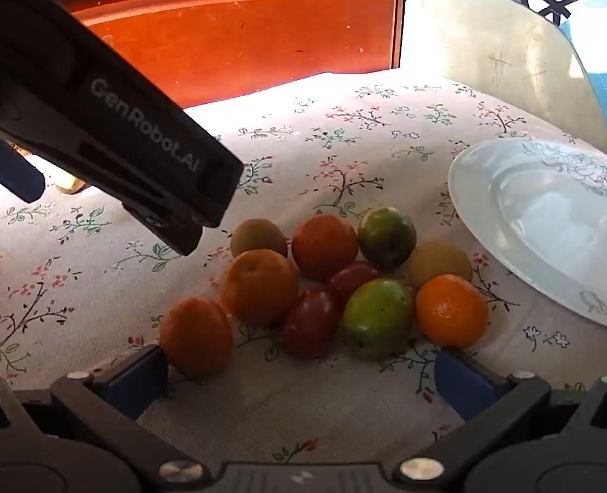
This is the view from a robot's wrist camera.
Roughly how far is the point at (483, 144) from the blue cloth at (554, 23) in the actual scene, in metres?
around 0.175 m

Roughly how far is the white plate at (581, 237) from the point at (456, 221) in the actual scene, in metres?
around 0.085 m

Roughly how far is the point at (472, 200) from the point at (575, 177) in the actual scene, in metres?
around 0.124 m

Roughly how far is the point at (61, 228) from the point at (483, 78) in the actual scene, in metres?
around 0.438 m

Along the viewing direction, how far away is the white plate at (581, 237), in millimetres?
around 212 mm

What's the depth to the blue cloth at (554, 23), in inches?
around 11.6 in

